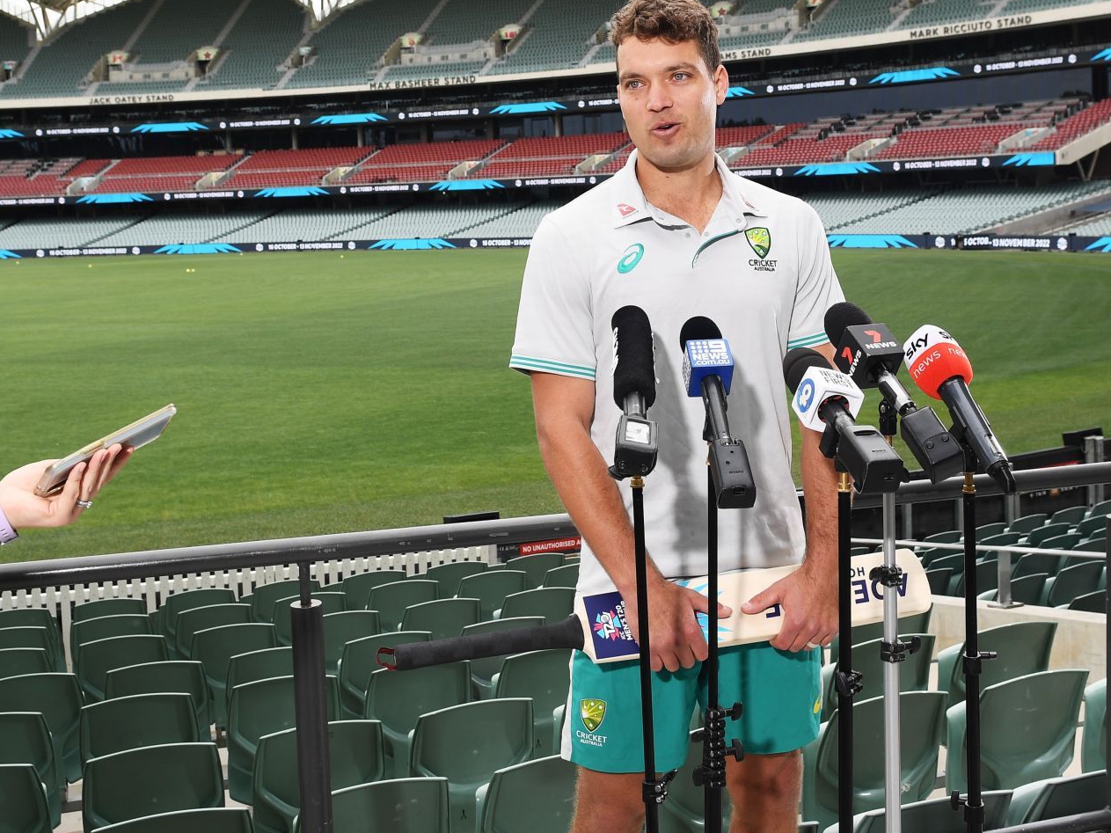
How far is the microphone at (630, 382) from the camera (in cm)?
230.9
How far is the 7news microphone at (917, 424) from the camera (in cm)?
234.6
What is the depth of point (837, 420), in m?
2.344
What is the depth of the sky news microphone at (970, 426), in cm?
232.6
